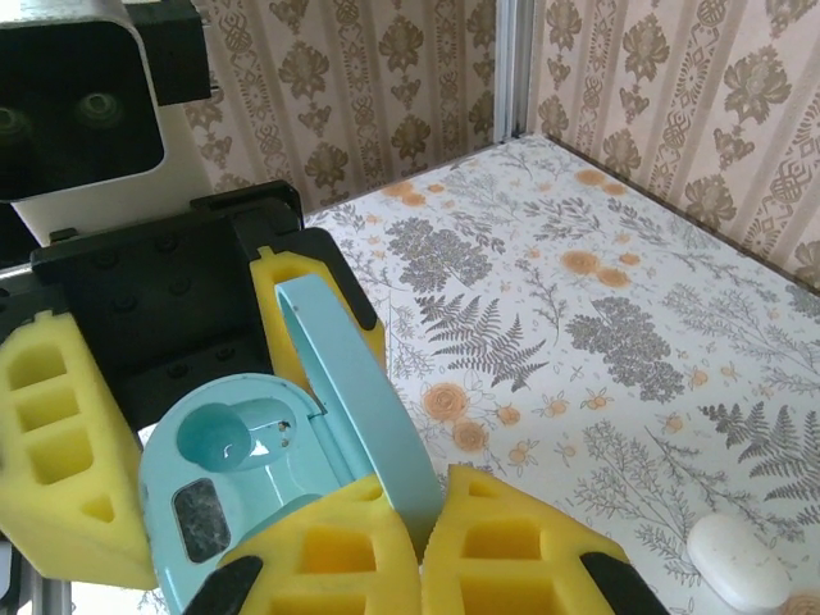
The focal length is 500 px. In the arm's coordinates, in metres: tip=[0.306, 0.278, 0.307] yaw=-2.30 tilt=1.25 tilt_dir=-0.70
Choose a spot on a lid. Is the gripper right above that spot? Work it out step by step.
Lid: pixel (367, 396)
Spot straight below the gripper: (420, 497)
Gap right in the picture ≈ -0.006 m
Gap up in the picture ≈ 0.002 m
Picture right, in the arm's axes = (cos(yaw), sin(yaw)) = (cos(-2.30), sin(-2.30)) = (-0.666, -0.746)
Picture up, in the arm's axes = (-sin(yaw), cos(yaw)) = (0.746, -0.666)
Move = gap right × picture right + gap up × picture up = -0.006 × (-0.666, -0.746) + 0.002 × (0.746, -0.666) = (0.005, 0.003) m
New position = tip + move = (0.306, 0.278) + (0.005, 0.003) = (0.311, 0.281) m
Distance to move = √(0.005² + 0.003²) = 0.006 m
Lined up (within 0.02 m)? 0.006 < 0.02, so yes
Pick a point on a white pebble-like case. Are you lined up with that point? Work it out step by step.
White pebble-like case: pixel (737, 564)
Spot straight below the gripper: (420, 497)
Gap right in the picture ≈ 0.185 m
Gap up in the picture ≈ 0.070 m, after correcting for the viewing angle (in raw pixels, the point is below the landing spot)
Picture right, in the arm's axes = (cos(yaw), sin(yaw)) = (cos(-2.30), sin(-2.30)) = (-0.666, -0.746)
Picture up, in the arm's axes = (-sin(yaw), cos(yaw)) = (0.746, -0.666)
Move = gap right × picture right + gap up × picture up = 0.185 × (-0.666, -0.746) + 0.070 × (0.746, -0.666) = (-0.071, -0.185) m
New position = tip + move = (0.306, 0.278) + (-0.071, -0.185) = (0.235, 0.093) m
Distance to move = √((-0.071)² + (-0.185)²) = 0.198 m
Lined up (within 0.02 m)? 0.198 ≥ 0.02, so no
